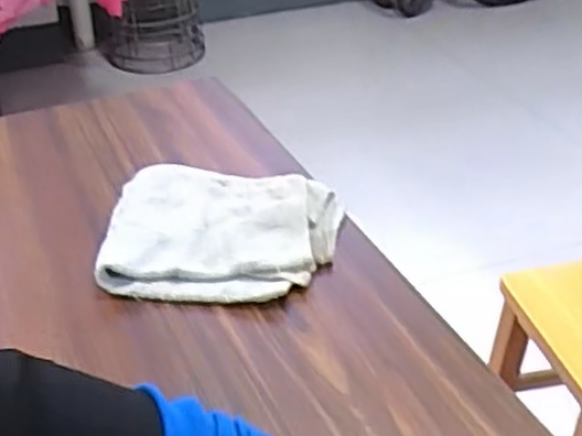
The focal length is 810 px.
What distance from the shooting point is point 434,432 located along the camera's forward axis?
52.9cm

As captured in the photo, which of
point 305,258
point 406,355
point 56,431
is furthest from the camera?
point 305,258

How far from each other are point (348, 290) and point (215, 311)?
0.360 feet

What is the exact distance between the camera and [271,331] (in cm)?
60.7

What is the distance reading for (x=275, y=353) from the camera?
58.8 cm

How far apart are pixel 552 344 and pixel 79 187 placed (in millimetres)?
609

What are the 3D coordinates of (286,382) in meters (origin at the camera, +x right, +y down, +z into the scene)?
(-0.004, 0.115, 0.566)

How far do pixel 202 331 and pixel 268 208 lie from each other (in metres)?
0.135

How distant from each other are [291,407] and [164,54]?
2400mm

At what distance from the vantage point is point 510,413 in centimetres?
55.6

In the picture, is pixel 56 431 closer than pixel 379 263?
Yes

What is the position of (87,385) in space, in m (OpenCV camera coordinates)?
(-0.090, 0.075, 0.351)

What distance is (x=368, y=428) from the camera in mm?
528

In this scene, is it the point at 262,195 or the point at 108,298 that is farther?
the point at 262,195

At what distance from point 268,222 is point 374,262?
9.5 centimetres

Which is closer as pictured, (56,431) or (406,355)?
(56,431)

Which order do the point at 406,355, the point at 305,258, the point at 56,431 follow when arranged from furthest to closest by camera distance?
the point at 305,258
the point at 406,355
the point at 56,431

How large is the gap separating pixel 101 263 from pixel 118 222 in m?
0.059

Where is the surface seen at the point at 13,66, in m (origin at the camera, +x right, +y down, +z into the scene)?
(-0.912, -0.499, 2.603)

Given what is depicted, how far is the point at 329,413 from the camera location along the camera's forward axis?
540 mm

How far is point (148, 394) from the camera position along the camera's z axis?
366 mm

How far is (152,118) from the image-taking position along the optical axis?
908 millimetres

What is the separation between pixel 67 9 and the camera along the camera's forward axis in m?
2.779
